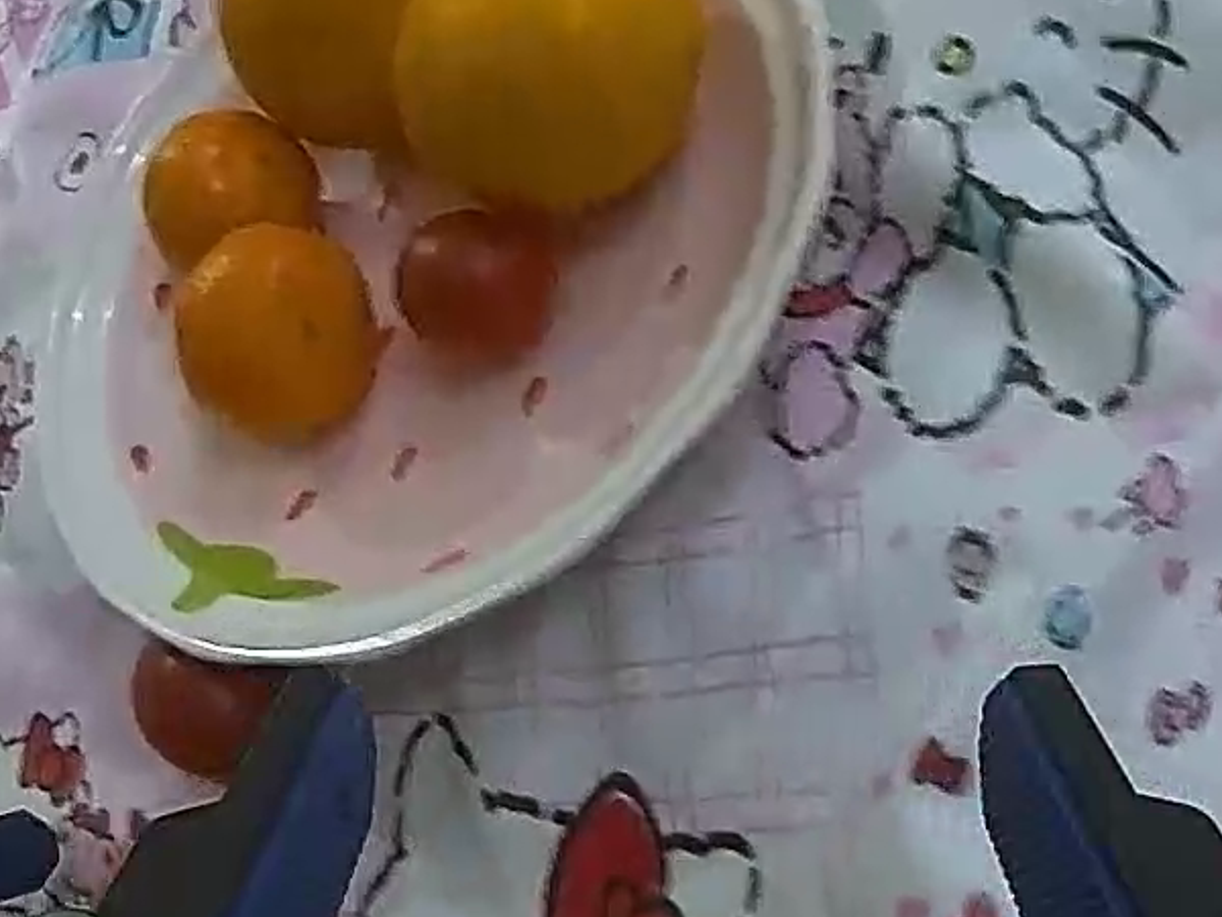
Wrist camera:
the small dark round fruit seen at (471, 276) measured width = 3.2 centimetres
the plate seen at (459, 486) depth estimate = 24.6 centimetres
the small dark round fruit seen at (471, 276) ↔ the plate seen at (459, 486) distance = 4.2 centimetres
